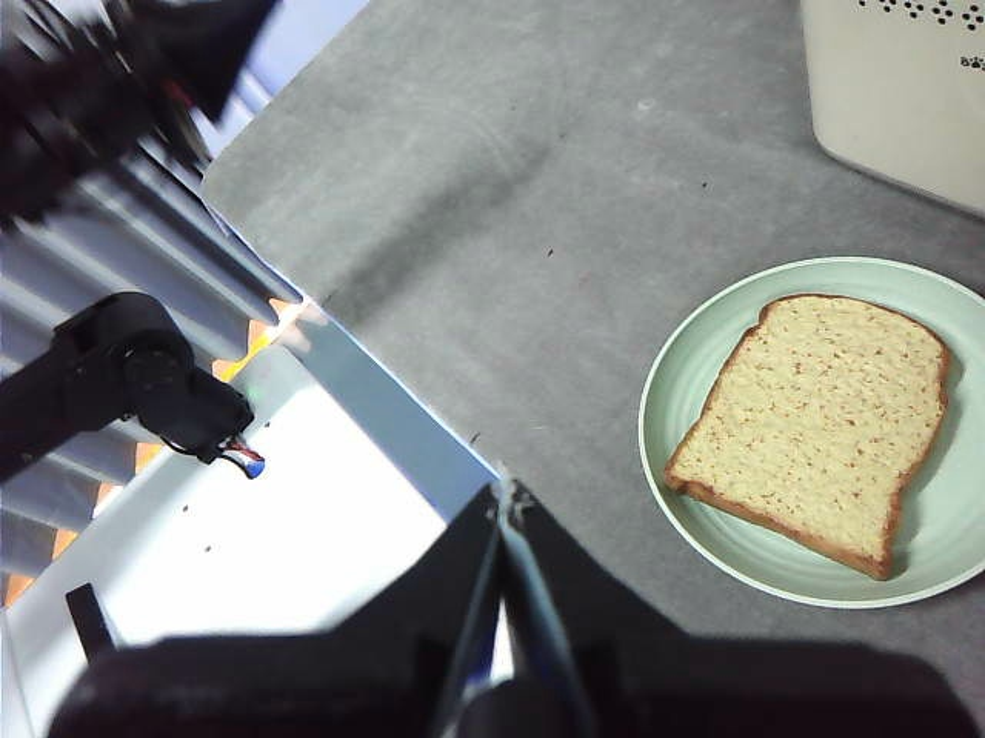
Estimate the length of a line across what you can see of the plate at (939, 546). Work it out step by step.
True size: about 19.1 cm
Opposite edges: (811, 260), (811, 603)
Apparent size = 603 - 260 = 343 px
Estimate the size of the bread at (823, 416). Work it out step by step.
True size: about 13.9 cm
Opposite edges: (773, 529), (873, 304)
Apparent size = sqrt((873 - 773)^2 + (529 - 304)^2) = 246 px
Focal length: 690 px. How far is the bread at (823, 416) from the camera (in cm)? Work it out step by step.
Distance from the camera = focal length * true size / apparent size = 690 * 13.9 / 246 = 39.0 cm
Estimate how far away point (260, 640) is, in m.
0.06
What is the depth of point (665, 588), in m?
0.38
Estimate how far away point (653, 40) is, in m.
0.59
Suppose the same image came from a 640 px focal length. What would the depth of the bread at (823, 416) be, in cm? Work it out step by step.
Distance from the camera = focal length * true size / apparent size = 640 * 13.9 / 246 = 36.2 cm
